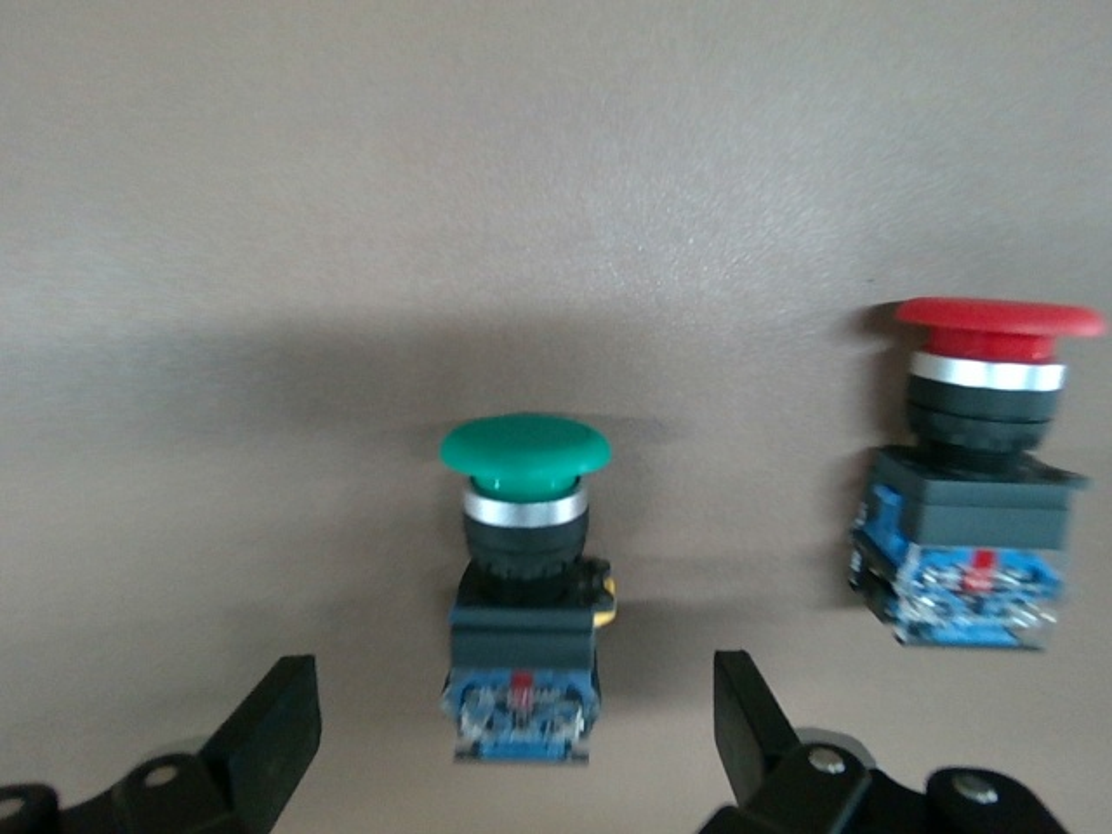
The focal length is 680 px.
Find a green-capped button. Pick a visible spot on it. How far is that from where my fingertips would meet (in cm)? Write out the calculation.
Where the fingertips would meet: at (515, 664), depth ≈ 16.4 cm
Green-capped button: at (523, 459), depth ≈ 14.2 cm
Ahead = object depth - fingertip depth = 14.2 - 16.4 = -2.2 cm
Right of the fingertips ≈ 0.3 cm
Down from the fingertips ≈ -5.1 cm
Straight-line distance = sqrt(ahead^2 + right^2 + down^2) = sqrt((-2.2)^2 + 0.3^2 + (-5.1)^2) = 5.6 cm
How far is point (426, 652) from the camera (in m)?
0.180
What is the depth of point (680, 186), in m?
0.157
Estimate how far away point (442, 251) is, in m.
0.160
